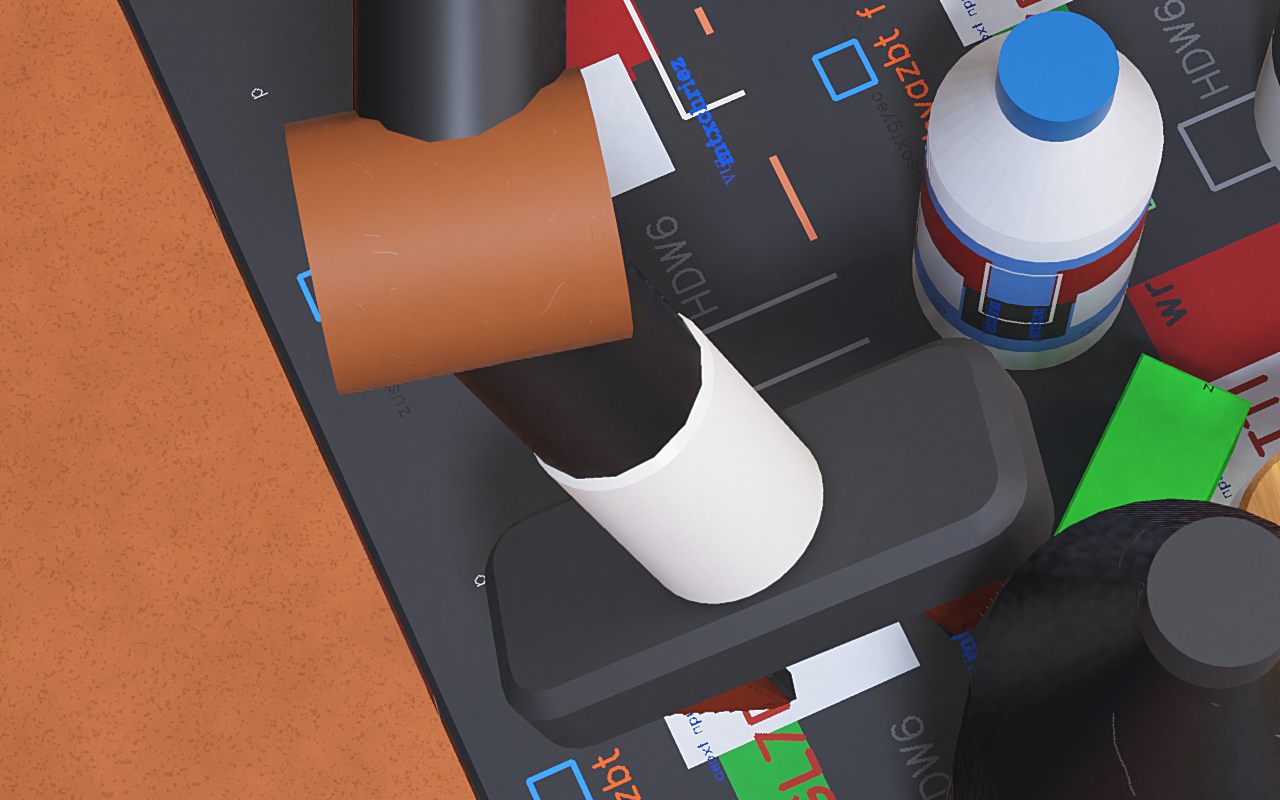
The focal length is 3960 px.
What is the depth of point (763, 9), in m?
1.14
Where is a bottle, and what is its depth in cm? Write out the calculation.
Position in the image: (1035, 191)
Endpoints: (923, 172), (1148, 207)
Size in pixels = √((1148 − 923)² + (207 − 172)²) = 228 px
Actual size ≈ 5.9 cm
Depth = focal length × actual size ÷ size in pixels = 3960 × 5.9 ÷ 228 = 102.5 cm
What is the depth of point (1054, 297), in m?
1.05
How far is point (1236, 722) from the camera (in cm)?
78.2
